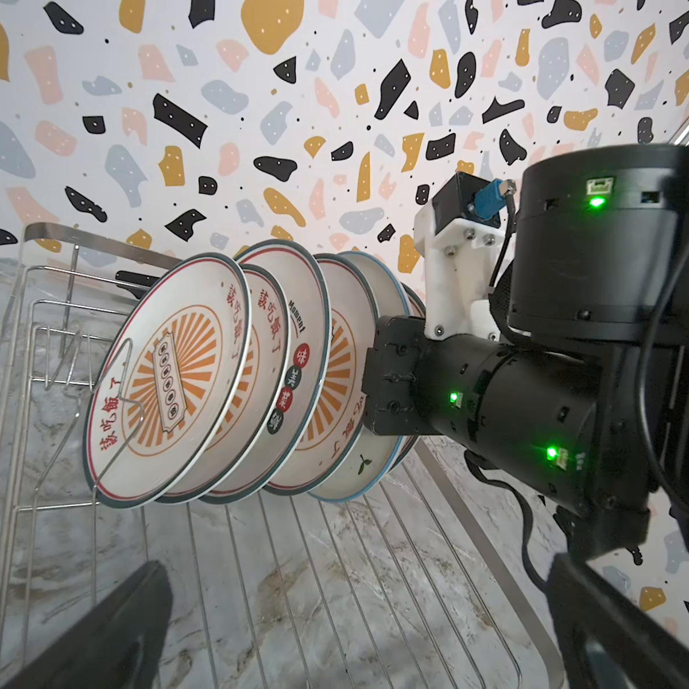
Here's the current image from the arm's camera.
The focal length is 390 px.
sideways alignment to the sunburst plates @ 171,382: 5.3 in left
fingertip advance needed to reach the sunburst plates @ 171,382: 7.5 in
